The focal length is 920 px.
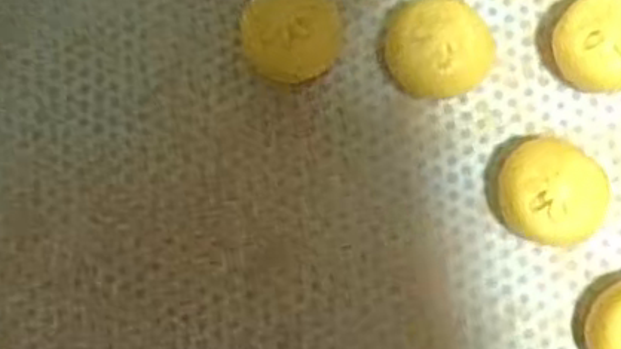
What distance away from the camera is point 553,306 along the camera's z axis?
254 millimetres

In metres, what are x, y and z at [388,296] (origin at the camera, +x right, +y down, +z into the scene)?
(0.022, 0.034, 0.258)

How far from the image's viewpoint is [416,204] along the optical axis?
26.1 centimetres

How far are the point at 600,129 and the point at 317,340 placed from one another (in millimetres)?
100

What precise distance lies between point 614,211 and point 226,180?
11.1 cm

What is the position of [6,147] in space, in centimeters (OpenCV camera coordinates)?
(-8.9, -0.8, 27.5)

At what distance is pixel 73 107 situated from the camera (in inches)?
10.87

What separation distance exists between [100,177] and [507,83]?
12.2cm

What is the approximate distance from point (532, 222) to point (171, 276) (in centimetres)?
10.3

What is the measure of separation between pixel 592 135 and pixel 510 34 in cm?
3.8

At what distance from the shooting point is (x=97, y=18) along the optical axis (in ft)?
0.92

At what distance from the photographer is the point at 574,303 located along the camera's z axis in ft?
0.83

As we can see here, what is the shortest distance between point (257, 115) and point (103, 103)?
47 millimetres

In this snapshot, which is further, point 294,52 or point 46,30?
point 46,30

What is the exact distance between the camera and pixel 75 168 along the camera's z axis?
0.896 ft

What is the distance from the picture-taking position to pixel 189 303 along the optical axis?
0.27 m

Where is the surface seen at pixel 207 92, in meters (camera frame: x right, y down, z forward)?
(-0.031, -0.024, 0.273)

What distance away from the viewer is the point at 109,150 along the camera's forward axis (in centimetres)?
27.3

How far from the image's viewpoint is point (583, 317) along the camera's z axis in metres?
0.25
